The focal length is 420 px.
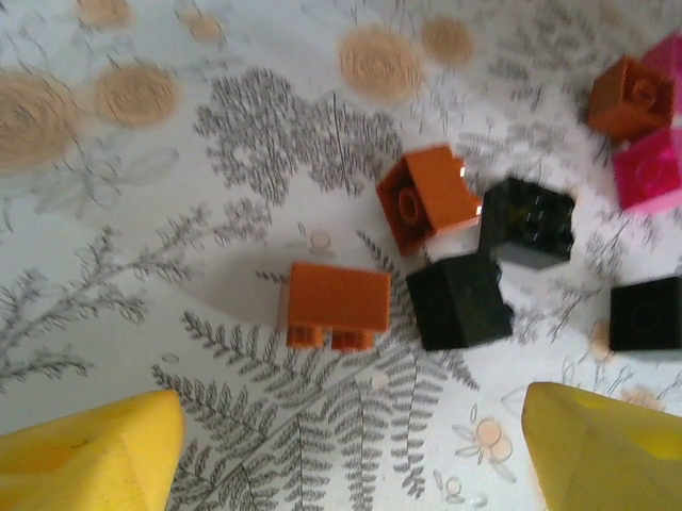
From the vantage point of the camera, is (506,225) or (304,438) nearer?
(304,438)

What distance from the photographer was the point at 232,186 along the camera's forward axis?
0.521 ft

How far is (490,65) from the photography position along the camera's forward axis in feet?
0.69

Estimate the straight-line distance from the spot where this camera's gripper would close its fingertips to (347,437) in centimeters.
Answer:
6.1

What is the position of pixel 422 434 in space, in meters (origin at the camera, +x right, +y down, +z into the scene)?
(0.029, 0.067, 0.154)

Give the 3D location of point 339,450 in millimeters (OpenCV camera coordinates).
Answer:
(-2, 68, 145)

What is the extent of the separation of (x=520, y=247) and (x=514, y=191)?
0.02 metres

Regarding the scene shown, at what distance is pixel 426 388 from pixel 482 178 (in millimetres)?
97

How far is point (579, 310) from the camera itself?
0.19 m

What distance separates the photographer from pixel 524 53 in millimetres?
218

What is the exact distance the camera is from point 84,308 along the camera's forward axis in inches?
5.33

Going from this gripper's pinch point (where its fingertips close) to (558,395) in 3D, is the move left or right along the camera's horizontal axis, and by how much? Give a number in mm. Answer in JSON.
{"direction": "right", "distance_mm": 40}

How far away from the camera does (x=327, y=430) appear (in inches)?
5.74

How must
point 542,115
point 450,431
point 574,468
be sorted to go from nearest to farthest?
point 574,468, point 450,431, point 542,115

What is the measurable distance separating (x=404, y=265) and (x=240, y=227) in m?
0.07

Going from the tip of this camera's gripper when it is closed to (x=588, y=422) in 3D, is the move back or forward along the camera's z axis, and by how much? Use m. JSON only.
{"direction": "back", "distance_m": 0.023}

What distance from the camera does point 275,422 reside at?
142mm

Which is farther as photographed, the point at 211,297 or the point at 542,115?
the point at 542,115

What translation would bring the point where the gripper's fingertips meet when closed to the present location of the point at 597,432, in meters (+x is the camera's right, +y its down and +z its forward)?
(0.040, -0.005, -0.026)

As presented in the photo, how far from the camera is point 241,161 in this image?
16.2 centimetres

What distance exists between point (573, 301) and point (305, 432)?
13.2cm

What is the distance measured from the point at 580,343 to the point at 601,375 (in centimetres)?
1.6

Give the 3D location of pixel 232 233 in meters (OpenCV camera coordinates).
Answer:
(-0.042, -0.008, 0.155)

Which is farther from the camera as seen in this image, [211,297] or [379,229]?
[379,229]

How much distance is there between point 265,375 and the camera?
5.71 inches

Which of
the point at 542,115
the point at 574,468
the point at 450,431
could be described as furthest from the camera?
the point at 542,115
